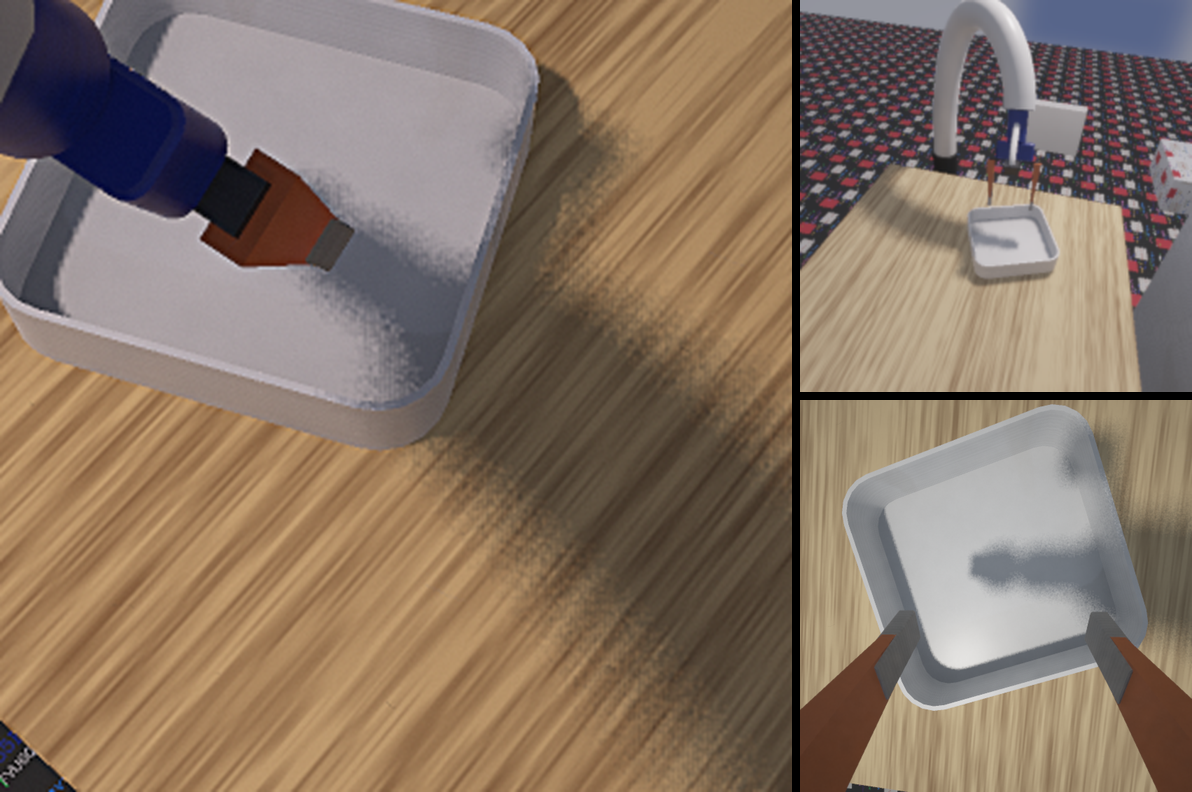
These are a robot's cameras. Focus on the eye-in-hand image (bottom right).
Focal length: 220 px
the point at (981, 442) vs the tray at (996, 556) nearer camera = The point at (981, 442)
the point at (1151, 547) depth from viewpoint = 208 millimeters
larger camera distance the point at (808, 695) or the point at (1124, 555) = The point at (808, 695)
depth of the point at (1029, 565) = 214 millimeters
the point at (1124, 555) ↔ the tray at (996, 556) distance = 110 millimeters
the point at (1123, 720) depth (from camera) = 218 millimeters
